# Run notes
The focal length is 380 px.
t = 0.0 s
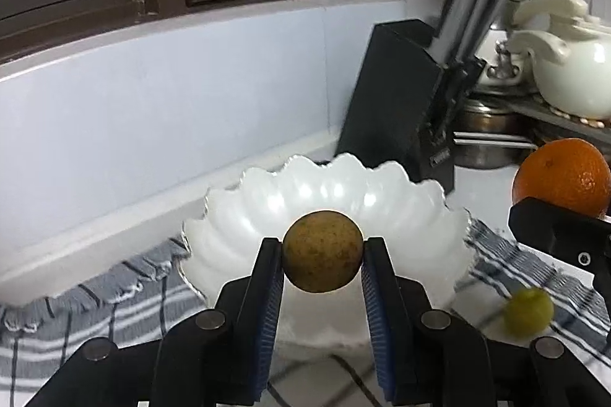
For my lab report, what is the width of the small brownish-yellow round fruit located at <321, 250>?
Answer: roughly 2.5 centimetres
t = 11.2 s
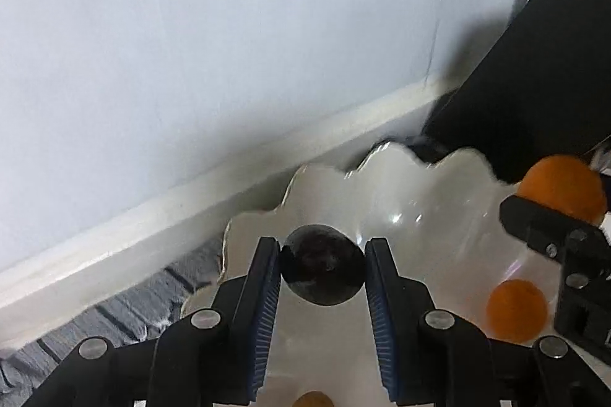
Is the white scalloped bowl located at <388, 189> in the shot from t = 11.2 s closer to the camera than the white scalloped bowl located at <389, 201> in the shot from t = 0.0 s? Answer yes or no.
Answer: yes
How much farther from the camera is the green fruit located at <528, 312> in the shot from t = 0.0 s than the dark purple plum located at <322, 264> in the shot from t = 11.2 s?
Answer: 16.6 centimetres
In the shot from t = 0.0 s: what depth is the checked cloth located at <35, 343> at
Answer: roughly 27.0 centimetres
